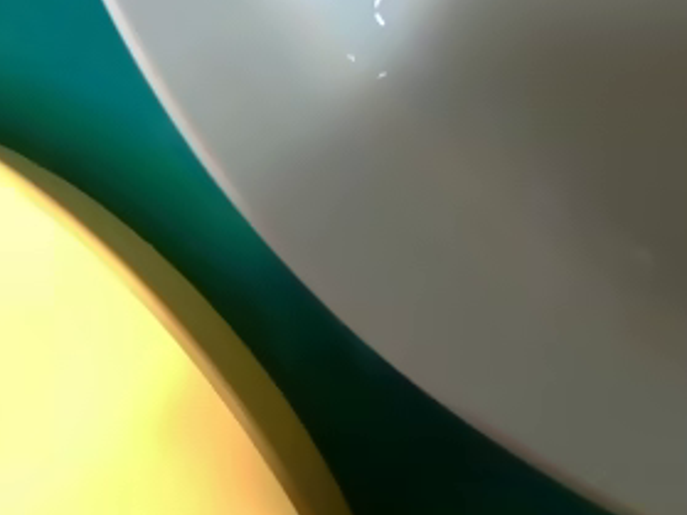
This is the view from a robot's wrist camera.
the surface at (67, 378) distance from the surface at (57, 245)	1.9 centimeters
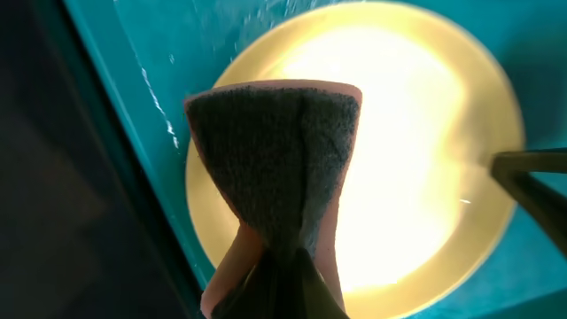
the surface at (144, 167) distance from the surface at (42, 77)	7.0 centimeters
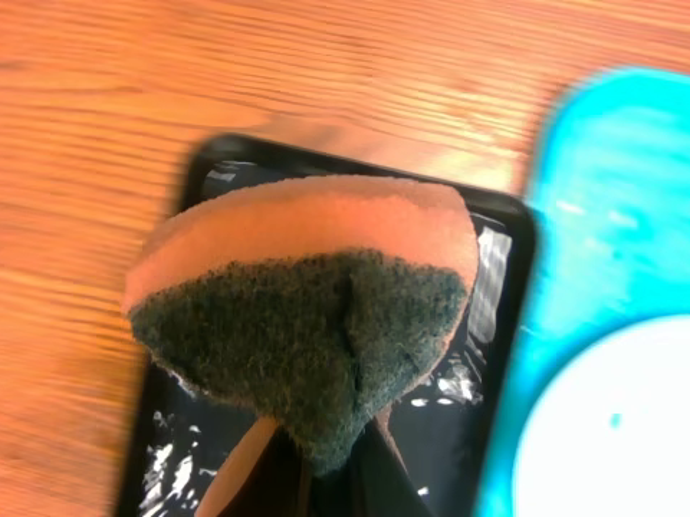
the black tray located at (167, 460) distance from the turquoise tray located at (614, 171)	30.6 centimeters
